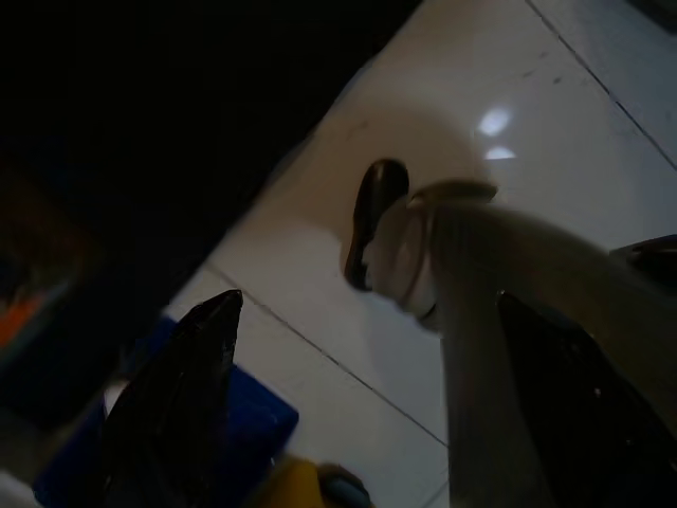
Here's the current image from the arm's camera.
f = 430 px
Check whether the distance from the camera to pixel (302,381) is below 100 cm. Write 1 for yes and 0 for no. 1
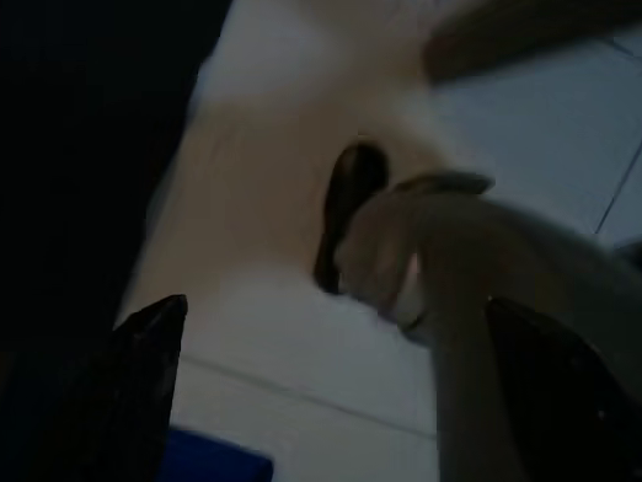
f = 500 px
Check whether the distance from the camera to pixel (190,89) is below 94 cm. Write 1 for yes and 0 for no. 1
